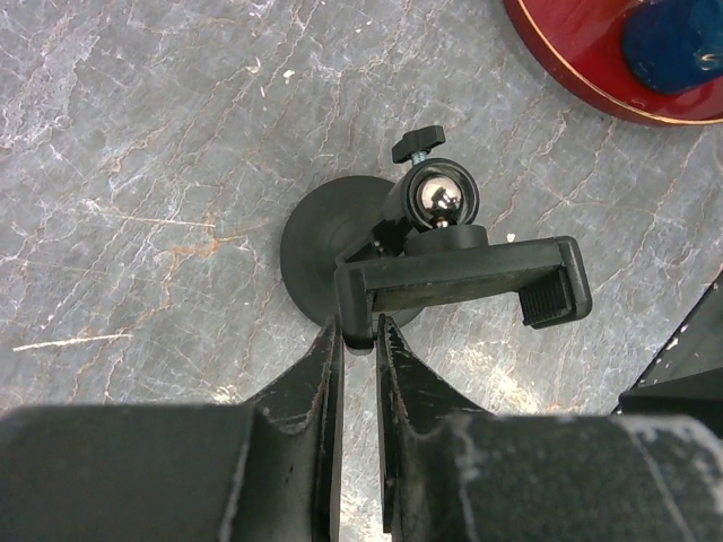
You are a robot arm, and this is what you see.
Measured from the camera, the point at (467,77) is 341mm away.
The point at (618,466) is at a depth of 32mm.
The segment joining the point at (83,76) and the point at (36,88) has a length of 30mm.
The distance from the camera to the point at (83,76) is 295mm.
